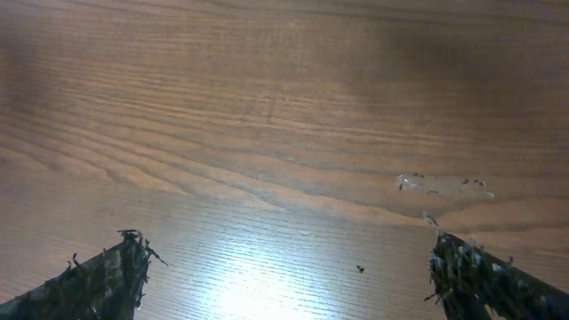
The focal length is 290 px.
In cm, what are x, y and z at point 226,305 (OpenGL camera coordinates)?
(-5.7, -15.0, -29.4)

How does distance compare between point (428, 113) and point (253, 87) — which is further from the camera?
point (253, 87)

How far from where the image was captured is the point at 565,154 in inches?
9.43

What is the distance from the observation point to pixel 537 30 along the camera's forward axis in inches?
9.67

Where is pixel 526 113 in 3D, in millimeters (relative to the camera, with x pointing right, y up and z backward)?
(211, 39, -246)

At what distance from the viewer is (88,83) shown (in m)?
0.331

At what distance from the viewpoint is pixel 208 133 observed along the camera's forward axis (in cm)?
30.1

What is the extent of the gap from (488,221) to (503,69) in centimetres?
13.4

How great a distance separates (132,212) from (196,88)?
15.4 centimetres

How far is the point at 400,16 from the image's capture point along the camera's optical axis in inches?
10.53

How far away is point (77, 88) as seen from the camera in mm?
334

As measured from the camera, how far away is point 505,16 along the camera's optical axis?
25.1cm

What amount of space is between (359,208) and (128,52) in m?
0.300

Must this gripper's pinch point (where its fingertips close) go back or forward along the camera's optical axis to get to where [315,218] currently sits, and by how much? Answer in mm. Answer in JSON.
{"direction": "forward", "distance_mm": 184}

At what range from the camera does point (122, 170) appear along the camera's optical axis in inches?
12.61

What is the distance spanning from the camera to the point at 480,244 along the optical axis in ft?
0.822

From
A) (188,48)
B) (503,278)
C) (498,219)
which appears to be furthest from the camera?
(188,48)

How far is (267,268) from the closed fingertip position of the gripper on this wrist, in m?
0.206

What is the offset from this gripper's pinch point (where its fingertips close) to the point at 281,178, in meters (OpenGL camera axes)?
(0.000, 0.015, -0.191)

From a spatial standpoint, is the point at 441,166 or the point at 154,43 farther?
the point at 154,43

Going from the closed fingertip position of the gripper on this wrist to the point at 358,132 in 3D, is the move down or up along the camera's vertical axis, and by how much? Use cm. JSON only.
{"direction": "up", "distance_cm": 5.9}

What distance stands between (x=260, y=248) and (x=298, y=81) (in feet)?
0.559

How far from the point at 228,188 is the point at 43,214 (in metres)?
0.237

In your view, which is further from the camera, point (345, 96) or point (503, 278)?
point (345, 96)

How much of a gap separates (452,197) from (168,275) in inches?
11.50

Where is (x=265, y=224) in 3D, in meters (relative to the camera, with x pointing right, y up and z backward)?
(-0.016, -0.066, -0.288)

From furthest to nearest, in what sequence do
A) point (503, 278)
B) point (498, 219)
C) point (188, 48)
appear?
point (188, 48)
point (498, 219)
point (503, 278)
